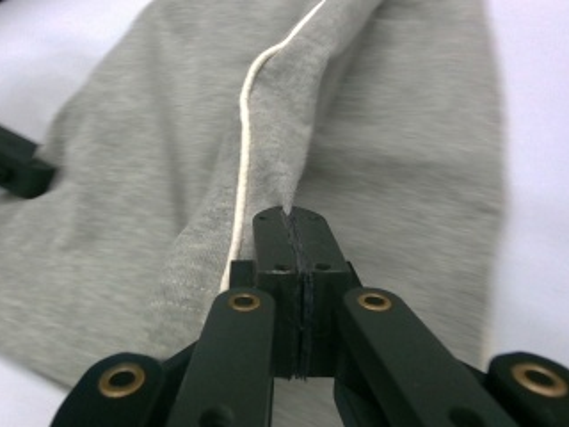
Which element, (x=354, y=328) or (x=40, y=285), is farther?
(x=40, y=285)

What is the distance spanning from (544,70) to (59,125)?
28.6 cm

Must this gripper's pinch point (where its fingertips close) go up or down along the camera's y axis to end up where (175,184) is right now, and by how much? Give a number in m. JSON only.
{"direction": "up", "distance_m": 0.023}

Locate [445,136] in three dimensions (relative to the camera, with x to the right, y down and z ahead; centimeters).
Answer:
(7.9, -3.8, 19.9)

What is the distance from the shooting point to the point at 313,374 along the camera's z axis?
8.4 cm

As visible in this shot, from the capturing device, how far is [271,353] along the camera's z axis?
6.1cm

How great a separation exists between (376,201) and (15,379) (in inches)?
6.81

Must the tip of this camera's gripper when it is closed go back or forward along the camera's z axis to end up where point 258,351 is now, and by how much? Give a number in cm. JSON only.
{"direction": "back", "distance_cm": 5.1}

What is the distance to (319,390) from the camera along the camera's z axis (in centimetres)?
12.8

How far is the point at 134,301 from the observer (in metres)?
0.163

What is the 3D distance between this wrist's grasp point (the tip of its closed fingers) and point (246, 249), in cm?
3.0

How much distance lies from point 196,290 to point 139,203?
69 mm

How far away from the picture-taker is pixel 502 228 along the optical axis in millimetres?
179

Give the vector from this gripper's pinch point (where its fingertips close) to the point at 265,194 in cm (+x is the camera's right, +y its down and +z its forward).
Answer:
(-0.7, -1.6, 3.9)

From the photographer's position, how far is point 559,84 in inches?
8.96

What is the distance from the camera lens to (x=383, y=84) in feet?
0.728

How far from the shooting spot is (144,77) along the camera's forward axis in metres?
0.233

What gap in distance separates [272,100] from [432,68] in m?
0.107

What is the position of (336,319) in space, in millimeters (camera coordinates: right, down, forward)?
(11, 22, 80)

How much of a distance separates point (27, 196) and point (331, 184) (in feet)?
0.519

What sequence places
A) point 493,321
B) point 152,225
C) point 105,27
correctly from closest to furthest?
point 493,321 → point 152,225 → point 105,27

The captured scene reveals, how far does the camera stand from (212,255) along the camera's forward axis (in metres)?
0.151

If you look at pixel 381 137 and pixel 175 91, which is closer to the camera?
pixel 381 137

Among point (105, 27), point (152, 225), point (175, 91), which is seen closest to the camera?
point (152, 225)

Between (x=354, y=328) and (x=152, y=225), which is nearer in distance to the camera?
(x=354, y=328)

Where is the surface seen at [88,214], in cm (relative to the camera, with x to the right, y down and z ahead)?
(-10.2, 0.0, 19.1)

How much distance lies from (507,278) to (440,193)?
0.148ft
